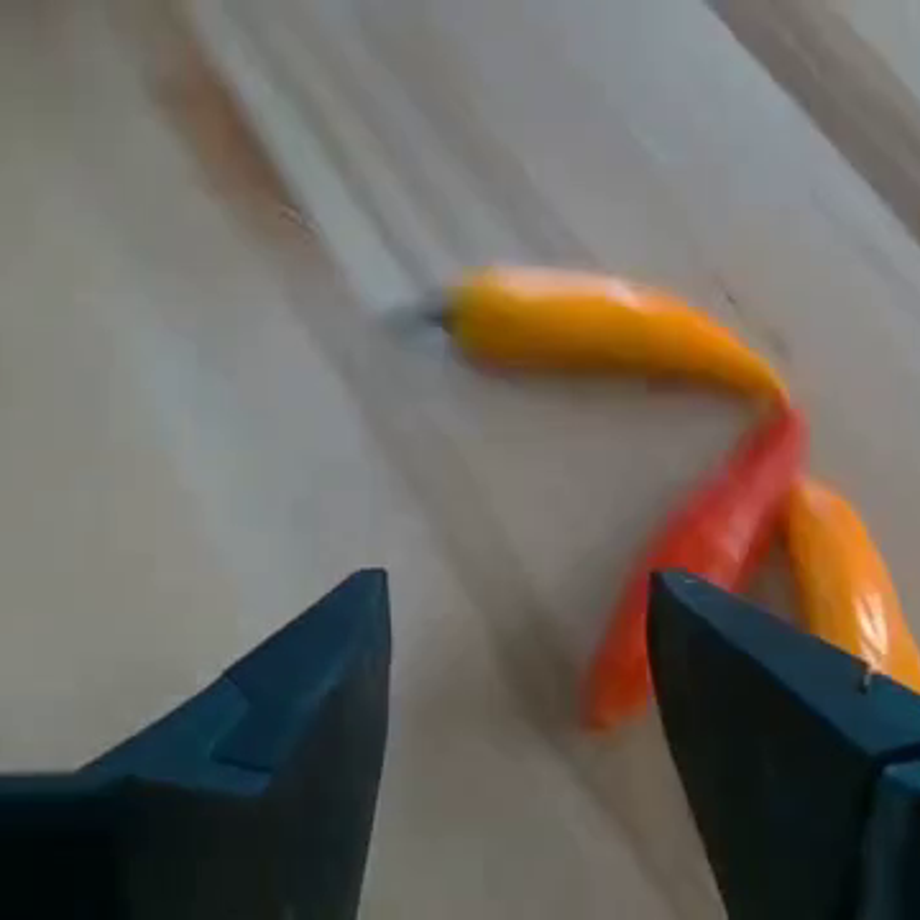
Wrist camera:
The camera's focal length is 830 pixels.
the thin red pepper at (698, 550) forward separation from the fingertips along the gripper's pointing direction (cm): 1.6
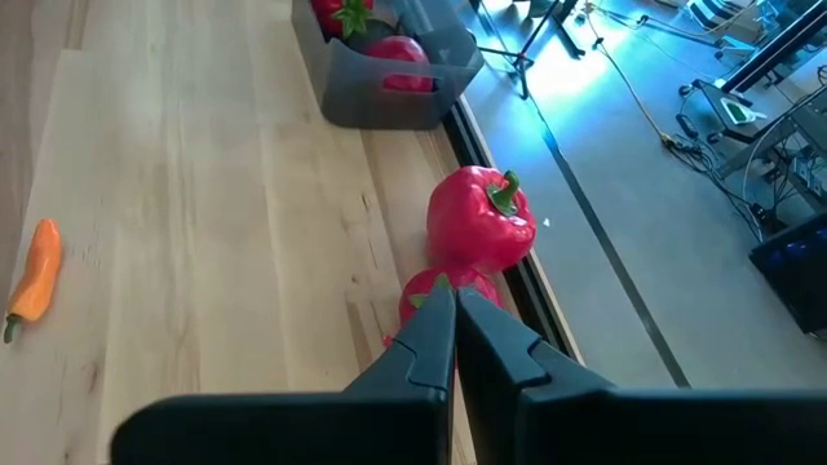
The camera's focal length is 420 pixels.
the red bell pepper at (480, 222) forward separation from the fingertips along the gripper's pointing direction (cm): 16.8
